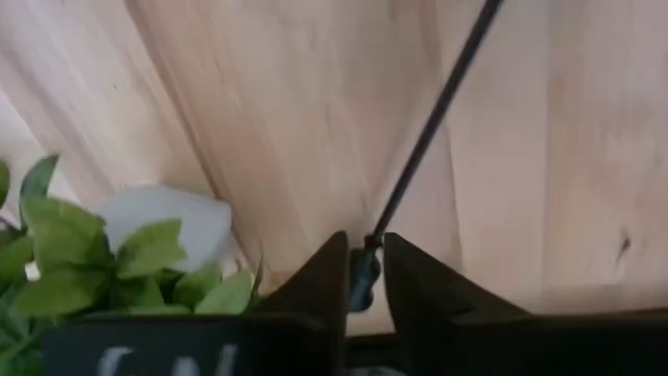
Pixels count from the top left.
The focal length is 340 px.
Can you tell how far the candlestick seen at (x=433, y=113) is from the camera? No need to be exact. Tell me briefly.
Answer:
The camera is separated from the candlestick seen at (x=433, y=113) by 18 centimeters.
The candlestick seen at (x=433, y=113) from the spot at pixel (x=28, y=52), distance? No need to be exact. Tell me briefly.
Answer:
The candlestick seen at (x=433, y=113) and the spot at pixel (x=28, y=52) are 21 centimeters apart.
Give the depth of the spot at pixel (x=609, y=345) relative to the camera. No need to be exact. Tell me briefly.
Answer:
In this image, the depth of the spot at pixel (x=609, y=345) is roughly 4 centimeters.
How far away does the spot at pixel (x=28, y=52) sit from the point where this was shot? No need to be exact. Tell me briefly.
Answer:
Along the camera's viewing axis, the spot at pixel (x=28, y=52) is 17 centimeters out.
